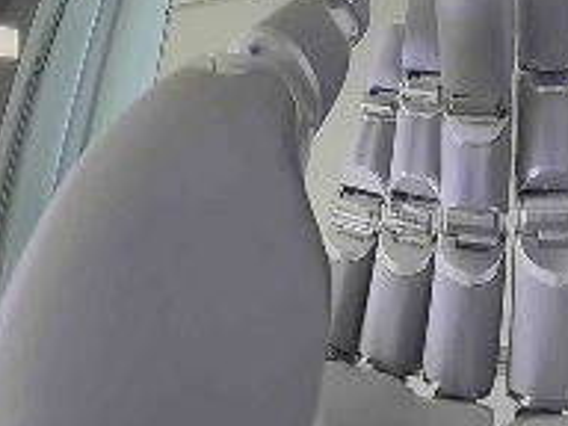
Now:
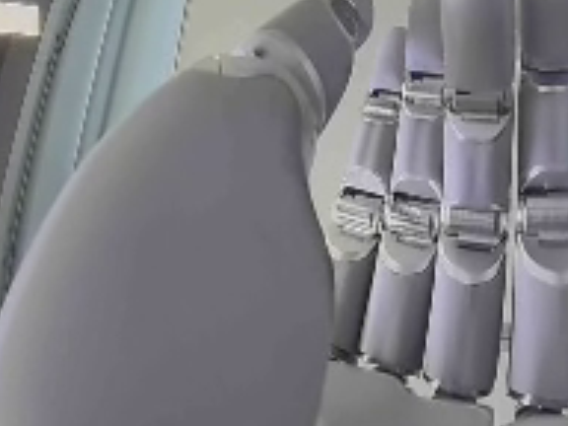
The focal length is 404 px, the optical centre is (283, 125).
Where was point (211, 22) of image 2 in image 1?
[189, 47]
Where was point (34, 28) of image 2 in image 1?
[13, 50]
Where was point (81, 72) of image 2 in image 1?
[60, 95]
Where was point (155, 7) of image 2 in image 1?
[135, 31]
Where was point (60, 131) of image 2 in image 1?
[39, 154]
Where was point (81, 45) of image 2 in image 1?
[61, 68]
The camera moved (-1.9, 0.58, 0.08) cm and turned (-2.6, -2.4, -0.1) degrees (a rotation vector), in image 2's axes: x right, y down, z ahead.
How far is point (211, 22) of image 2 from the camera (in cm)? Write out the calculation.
Same point in image 1: (189, 47)
Lens distortion: too large to triangulate
Estimated depth ~ 126.2 cm
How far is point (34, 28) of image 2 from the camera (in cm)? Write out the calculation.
Same point in image 1: (13, 50)
Lens distortion: too large to triangulate
Estimated depth ~ 122.3 cm
